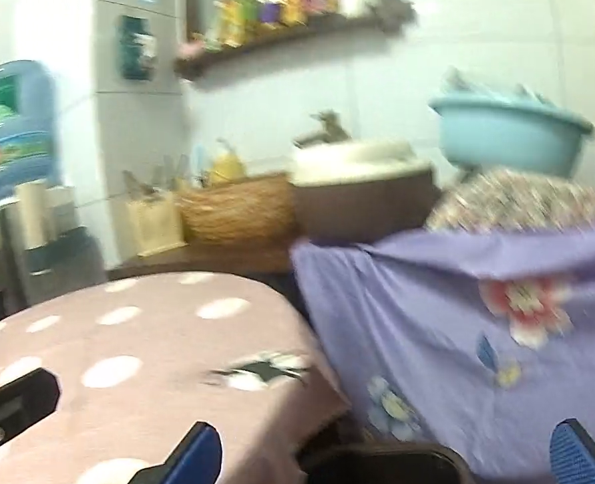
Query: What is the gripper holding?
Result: Nothing that can be seen
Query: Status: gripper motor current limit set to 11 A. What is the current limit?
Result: The gripper motor current limit is 11 A.
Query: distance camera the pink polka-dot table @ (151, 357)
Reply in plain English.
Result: From where the picture was taken, the pink polka-dot table @ (151, 357) is about 43.9 centimetres away.
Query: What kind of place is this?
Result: It looks like a tiled room in a home, with a cloth-covered table and household items along the wall.
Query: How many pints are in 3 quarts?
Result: 6 pints
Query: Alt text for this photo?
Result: A blurry view of a spotted pink tablecloth, a purple floral cloth and a blue basin against a tiled wall.
